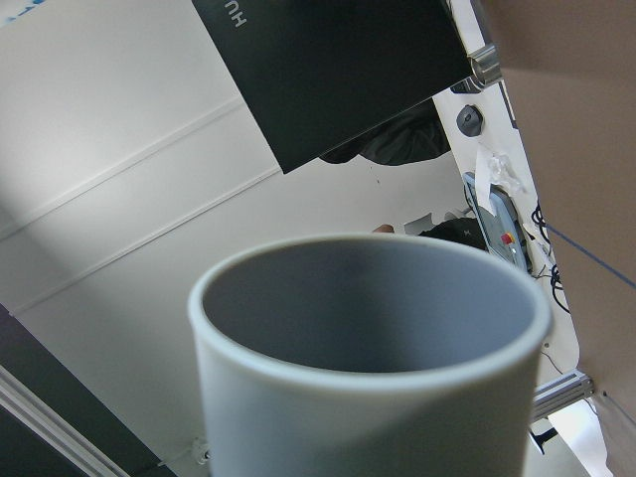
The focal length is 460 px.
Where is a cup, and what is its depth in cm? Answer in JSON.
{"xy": [370, 355], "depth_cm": 14.9}
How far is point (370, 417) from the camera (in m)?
0.080
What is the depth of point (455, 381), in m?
0.082
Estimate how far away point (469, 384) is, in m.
0.084
